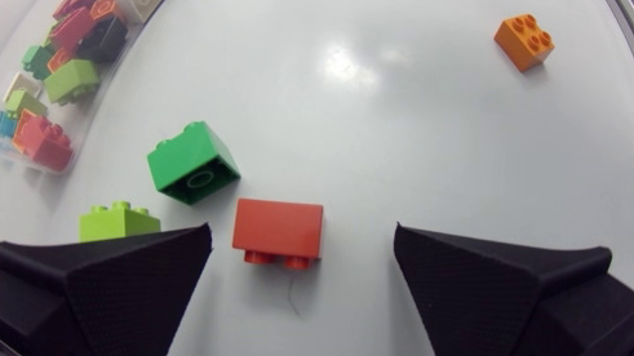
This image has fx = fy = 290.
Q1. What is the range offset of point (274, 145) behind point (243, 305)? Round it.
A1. 2 centimetres

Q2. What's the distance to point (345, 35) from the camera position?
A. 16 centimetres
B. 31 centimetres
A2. A.

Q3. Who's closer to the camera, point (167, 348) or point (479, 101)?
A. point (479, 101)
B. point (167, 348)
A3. B.

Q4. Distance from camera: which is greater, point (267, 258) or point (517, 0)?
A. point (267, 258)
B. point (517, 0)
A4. B.

